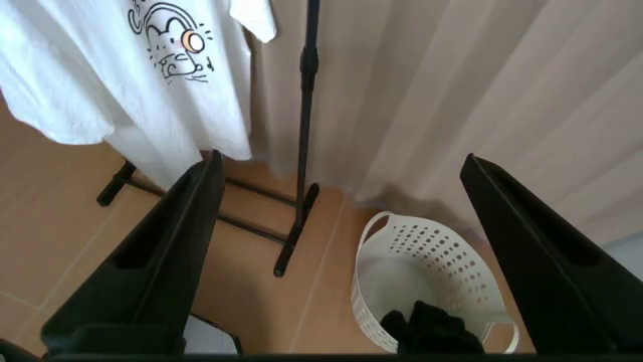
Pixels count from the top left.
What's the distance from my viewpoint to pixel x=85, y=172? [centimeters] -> 127.8
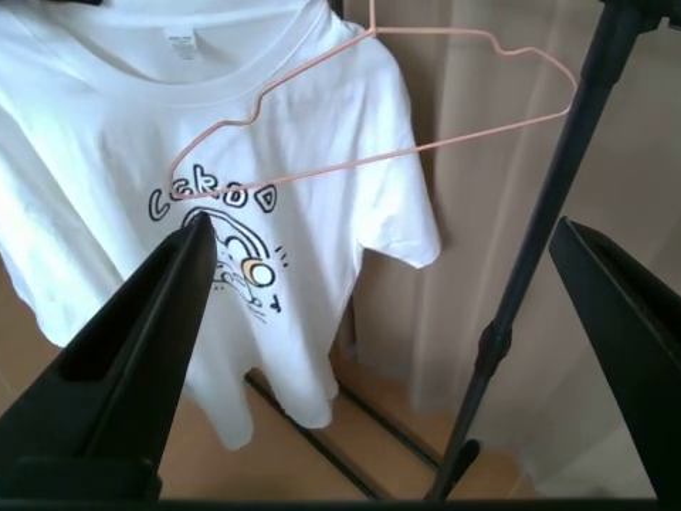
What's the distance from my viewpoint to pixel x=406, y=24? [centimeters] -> 55.7
